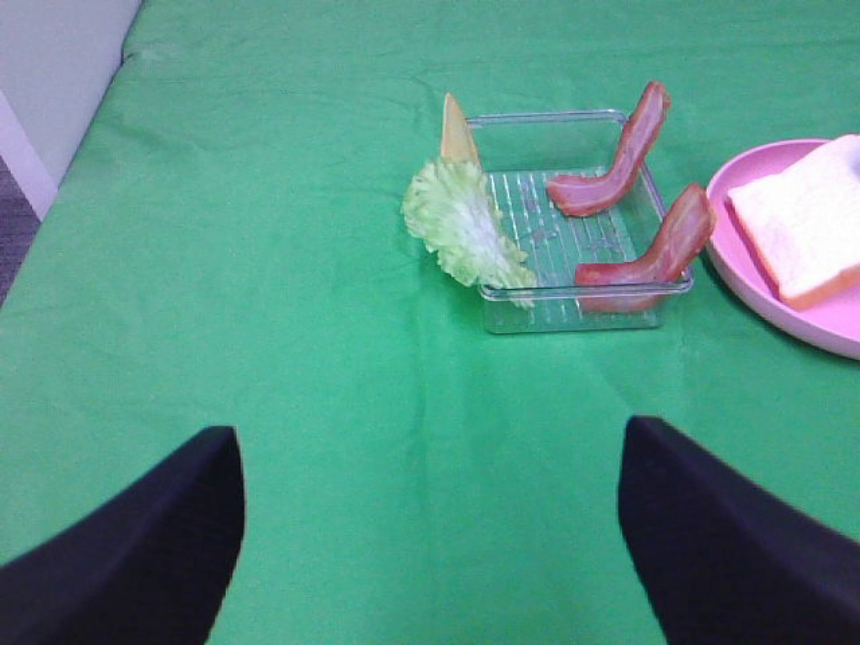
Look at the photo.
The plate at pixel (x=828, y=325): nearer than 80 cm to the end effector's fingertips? Yes
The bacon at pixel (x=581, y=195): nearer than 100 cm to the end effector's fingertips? Yes
